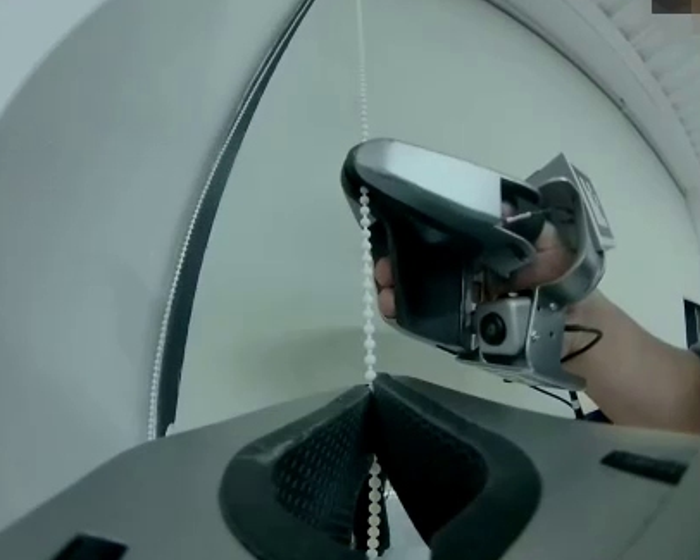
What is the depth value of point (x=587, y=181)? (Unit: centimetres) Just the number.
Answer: 14.4
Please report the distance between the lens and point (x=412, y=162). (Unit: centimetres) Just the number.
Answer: 12.4
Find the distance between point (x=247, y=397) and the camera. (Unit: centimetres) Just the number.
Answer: 22.1
